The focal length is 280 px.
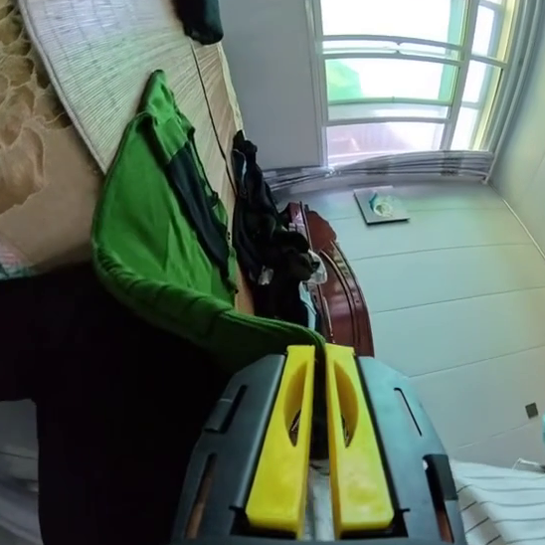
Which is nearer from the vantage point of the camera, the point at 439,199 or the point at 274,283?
the point at 274,283

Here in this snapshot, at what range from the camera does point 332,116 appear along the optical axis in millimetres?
3658

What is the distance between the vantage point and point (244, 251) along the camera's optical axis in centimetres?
151.2

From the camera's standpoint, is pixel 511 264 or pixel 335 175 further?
pixel 335 175

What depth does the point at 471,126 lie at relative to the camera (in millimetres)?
3543

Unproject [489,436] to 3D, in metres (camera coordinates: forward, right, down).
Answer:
(1.805, 2.078, 1.447)

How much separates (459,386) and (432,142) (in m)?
3.674

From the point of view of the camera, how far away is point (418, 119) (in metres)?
3.572

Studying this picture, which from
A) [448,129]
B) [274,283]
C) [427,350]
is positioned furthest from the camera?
[448,129]

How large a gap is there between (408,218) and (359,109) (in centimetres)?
167.8

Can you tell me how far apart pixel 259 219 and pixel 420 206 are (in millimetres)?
3084

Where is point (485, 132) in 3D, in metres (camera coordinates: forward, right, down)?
(3.516, 3.197, -2.536)

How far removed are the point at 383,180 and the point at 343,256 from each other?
1736 millimetres

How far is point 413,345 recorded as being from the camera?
2593mm

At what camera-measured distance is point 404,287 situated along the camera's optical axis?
3035 millimetres

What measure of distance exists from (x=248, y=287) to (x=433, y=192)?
379.1cm

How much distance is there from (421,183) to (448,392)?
334.1 cm

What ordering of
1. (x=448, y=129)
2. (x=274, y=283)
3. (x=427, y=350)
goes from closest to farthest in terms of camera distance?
(x=274, y=283) < (x=427, y=350) < (x=448, y=129)

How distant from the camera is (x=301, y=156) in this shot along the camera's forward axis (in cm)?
401.4

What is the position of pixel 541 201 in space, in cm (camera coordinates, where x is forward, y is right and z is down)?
(280.5, 362.9, -133.7)

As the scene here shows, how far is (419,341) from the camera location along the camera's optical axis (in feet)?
8.534

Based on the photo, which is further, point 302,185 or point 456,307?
point 302,185

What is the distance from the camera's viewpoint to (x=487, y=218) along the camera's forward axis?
3.468m
